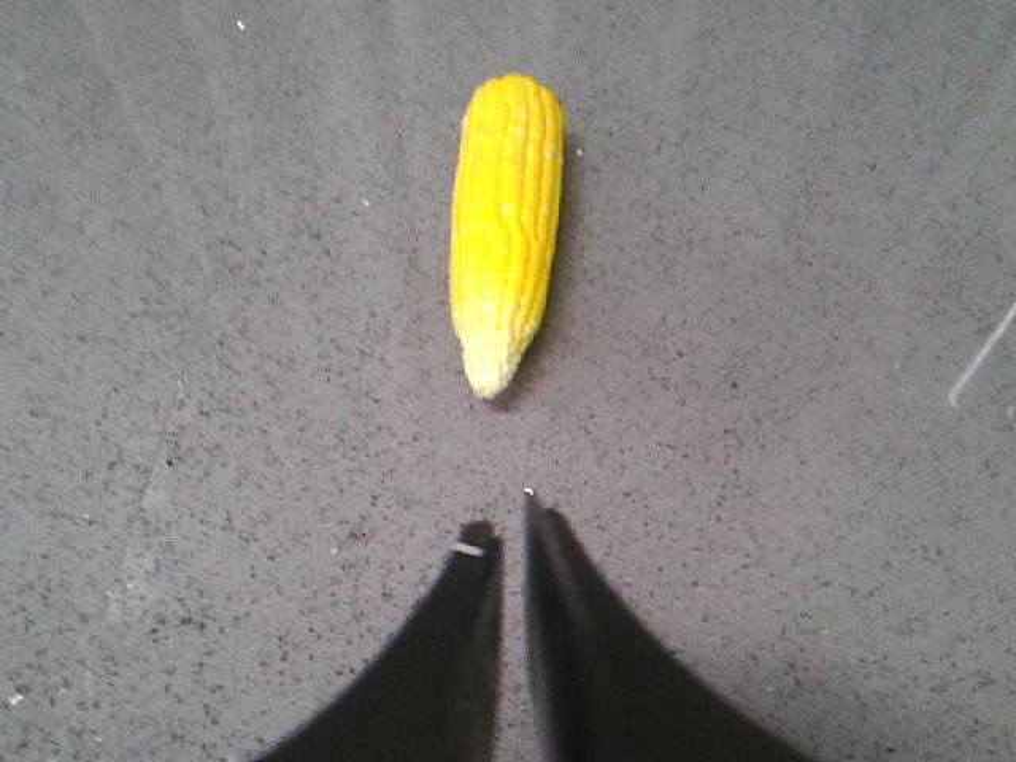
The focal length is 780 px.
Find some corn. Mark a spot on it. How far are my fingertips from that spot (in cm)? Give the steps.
Where the fingertips would meet: pixel (523, 577), depth ≈ 11.7 cm
Corn: pixel (505, 202), depth ≈ 34.4 cm
Forward = object depth − fingertip depth = 34.4 − 11.7 = 22.7 cm
Right of the fingertips ≈ -0.2 cm
Down from the fingertips ≈ -10.2 cm
Total distance = √(forward² + right² + down²) = √(22.7² + (-0.2)² + (-10.2)²) = 24.9 cm
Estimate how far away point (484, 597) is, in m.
0.106
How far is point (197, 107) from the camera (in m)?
0.450
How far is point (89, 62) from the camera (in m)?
0.474
